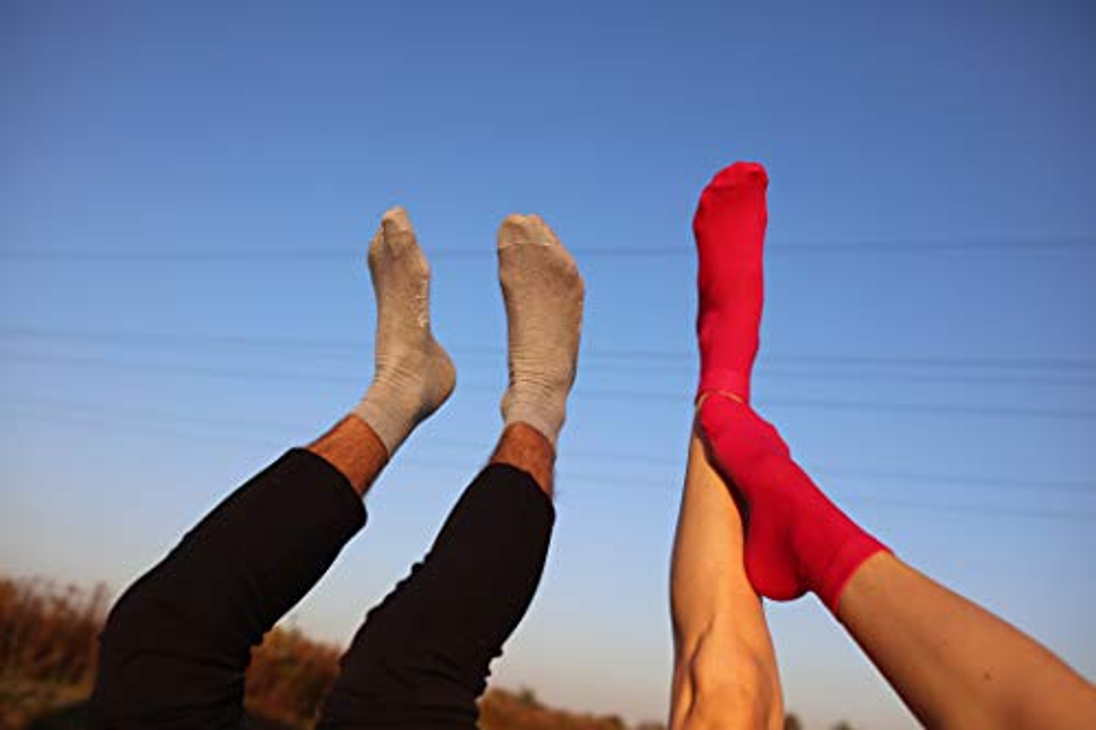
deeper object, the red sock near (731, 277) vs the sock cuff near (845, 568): the red sock
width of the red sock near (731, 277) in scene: 8 cm
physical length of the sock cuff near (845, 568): 7 cm
